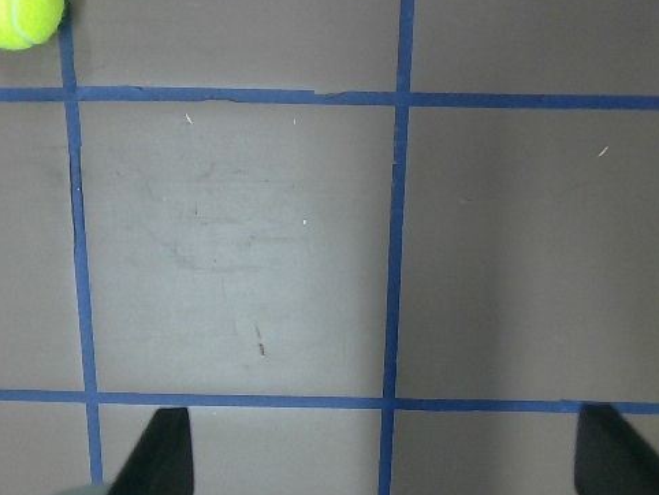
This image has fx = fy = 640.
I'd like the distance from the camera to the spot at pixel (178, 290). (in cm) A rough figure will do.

49 cm

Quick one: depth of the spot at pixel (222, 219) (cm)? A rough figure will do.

48 cm

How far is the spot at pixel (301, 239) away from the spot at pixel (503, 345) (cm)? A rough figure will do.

18 cm

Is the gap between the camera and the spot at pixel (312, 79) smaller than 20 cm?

nope

